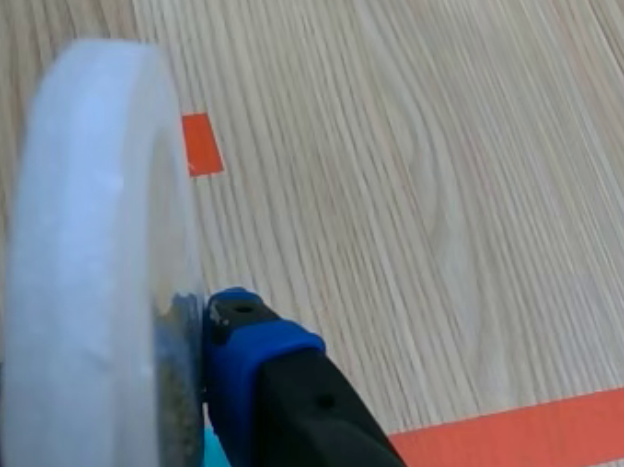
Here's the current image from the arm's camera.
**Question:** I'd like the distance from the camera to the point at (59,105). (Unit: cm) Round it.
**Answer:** 7cm.

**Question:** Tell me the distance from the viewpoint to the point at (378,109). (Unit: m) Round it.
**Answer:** 0.24m.

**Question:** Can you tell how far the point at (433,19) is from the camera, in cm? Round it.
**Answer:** 27cm.

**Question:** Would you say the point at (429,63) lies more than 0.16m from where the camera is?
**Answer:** Yes.

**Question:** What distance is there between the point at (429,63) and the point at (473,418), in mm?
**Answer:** 124mm.

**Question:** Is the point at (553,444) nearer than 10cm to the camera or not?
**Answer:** No.

